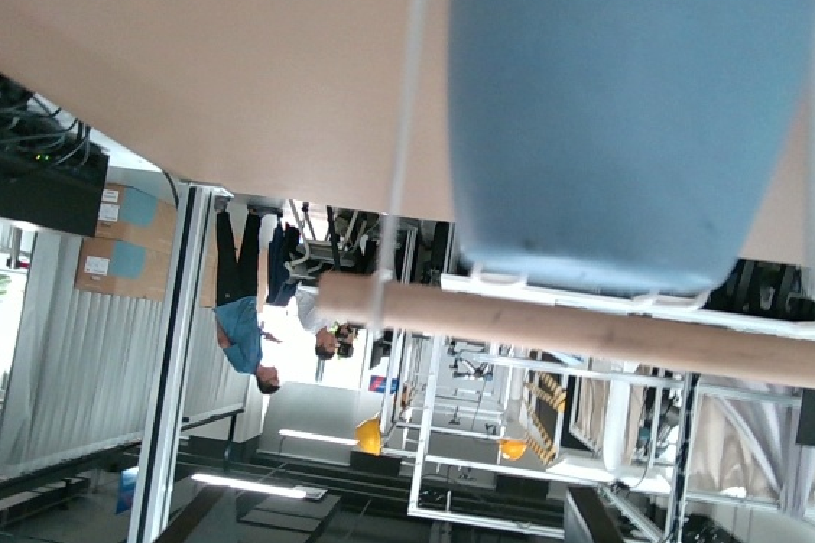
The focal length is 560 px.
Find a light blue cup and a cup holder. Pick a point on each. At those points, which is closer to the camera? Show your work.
Light blue cup: at (620, 116), depth ~ 15.8 cm
Cup holder: at (406, 100), depth ~ 43.9 cm
Depths: 15.8 < 43.9
Closer: light blue cup
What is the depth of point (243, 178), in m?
0.773
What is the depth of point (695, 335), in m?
0.155
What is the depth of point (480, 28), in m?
0.166
